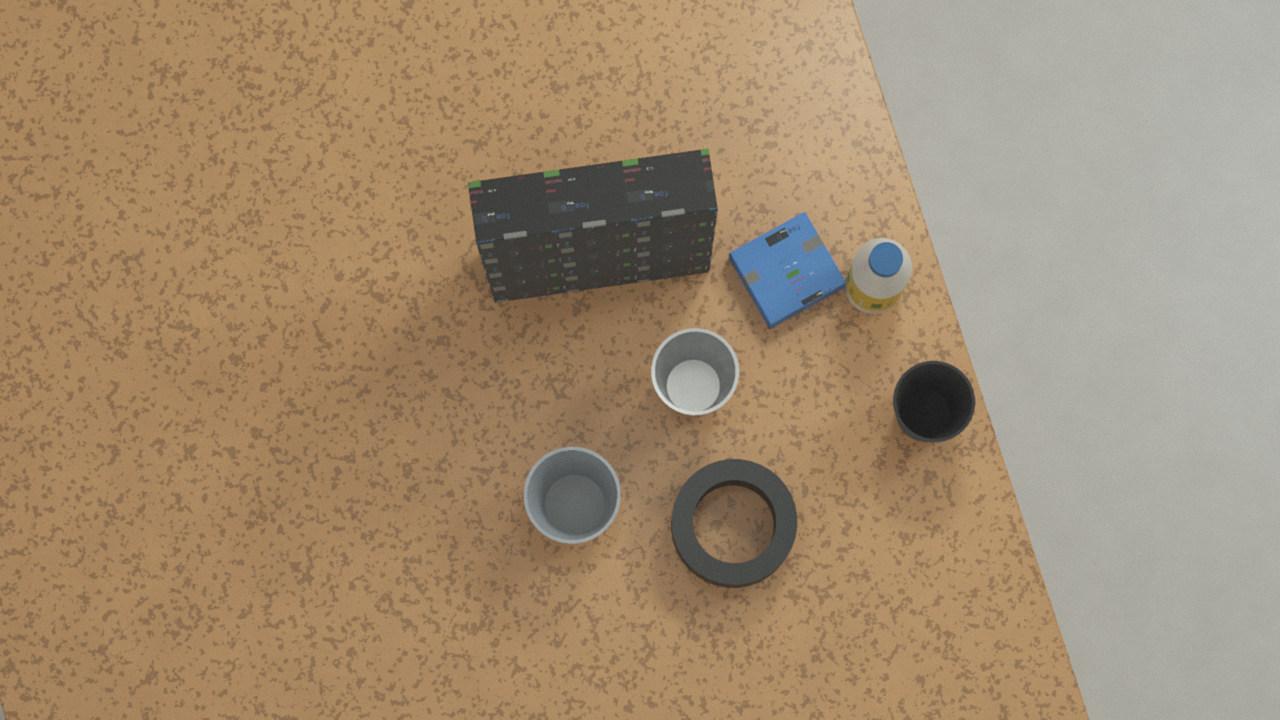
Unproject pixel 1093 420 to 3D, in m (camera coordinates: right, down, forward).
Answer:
(0.544, 0.073, 3.223)

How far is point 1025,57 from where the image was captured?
3.292m

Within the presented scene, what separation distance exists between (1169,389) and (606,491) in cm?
101.4

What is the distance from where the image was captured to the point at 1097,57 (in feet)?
10.800

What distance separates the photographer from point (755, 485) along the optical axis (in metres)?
2.451

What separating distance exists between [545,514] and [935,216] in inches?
37.43

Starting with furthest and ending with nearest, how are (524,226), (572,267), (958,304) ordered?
1. (958,304)
2. (572,267)
3. (524,226)

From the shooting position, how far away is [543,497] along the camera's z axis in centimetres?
248.4

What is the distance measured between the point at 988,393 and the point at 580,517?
88.3cm

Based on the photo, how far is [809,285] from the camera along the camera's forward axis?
2.499 m

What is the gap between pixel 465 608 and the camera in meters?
2.482

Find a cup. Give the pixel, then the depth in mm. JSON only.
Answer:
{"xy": [933, 401], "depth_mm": 2507}

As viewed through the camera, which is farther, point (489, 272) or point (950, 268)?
point (950, 268)

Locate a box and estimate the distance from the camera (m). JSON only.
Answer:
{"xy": [595, 225], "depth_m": 2.245}

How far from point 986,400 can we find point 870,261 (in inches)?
34.27

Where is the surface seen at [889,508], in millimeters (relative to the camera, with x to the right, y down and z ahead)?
(232, 138, 2496)

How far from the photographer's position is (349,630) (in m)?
2.479

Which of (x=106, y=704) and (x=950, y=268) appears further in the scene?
(x=950, y=268)

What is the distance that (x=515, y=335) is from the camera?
2.521m
